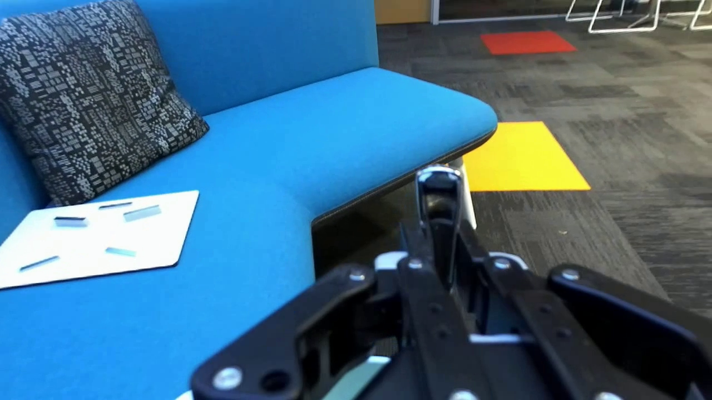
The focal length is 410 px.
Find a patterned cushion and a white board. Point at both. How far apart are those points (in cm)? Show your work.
Patterned cushion: pixel (97, 114), depth ≈ 80.5 cm
White board: pixel (122, 240), depth ≈ 67.1 cm
Offset in the image plane ≈ 26.8 cm
Depth offset = 80.5 − 67.1 = 13.4 cm
Straight-line distance = √(offset in the image plane² + depth offset²) = √(26.8² + 13.4²) = 30.0 cm
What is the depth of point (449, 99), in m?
1.157
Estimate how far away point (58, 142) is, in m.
0.751
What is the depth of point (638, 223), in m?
1.363
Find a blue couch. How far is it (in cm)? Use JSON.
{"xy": [330, 125], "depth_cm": 102.7}
